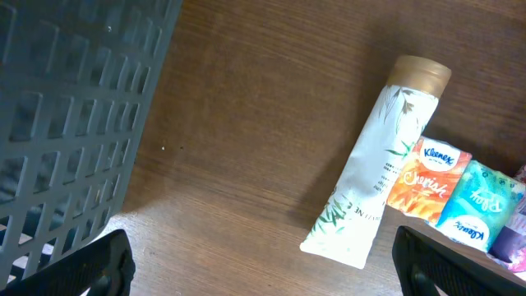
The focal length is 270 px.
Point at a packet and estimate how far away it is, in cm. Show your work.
Pixel: (437, 164)
Edges: (409, 215), (447, 143)
Apparent size = sqrt((447 - 409)**2 + (215 - 143)**2) = 81 px
True size ~ 7.8 cm
Distance from the camera = focal length * true size / apparent size = 270 * 7.8 / 81 = 26.0 cm
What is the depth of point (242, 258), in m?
0.308
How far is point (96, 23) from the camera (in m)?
0.166
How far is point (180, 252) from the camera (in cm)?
31.6
